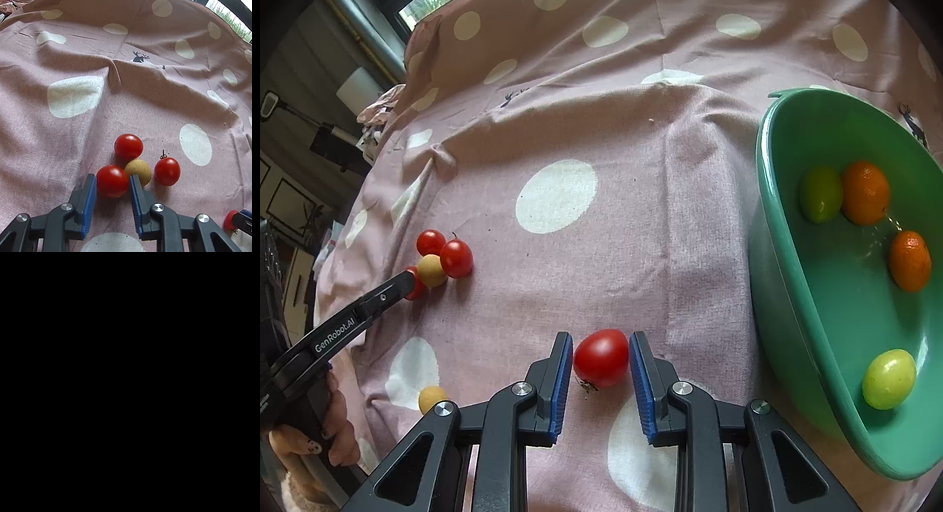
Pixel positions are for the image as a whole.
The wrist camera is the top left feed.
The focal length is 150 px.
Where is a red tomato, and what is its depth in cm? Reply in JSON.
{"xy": [112, 180], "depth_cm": 11.5}
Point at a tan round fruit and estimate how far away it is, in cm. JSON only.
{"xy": [138, 170], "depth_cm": 12.9}
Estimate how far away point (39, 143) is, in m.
0.129
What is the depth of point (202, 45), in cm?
33.8
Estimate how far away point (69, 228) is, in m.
0.064
